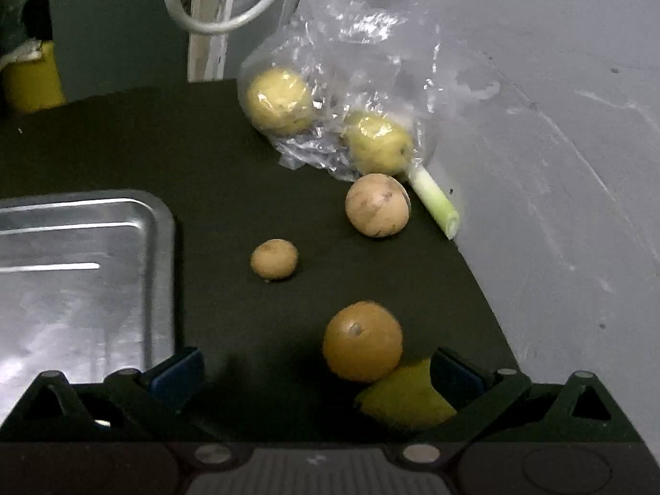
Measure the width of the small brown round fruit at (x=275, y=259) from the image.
I'd put it at 3.0 centimeters.

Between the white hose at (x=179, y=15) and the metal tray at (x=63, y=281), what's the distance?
~36.7 centimeters

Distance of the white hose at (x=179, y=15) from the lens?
Estimated at 34.9 centimeters.

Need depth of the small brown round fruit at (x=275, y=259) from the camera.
It's about 21.8 centimeters away.

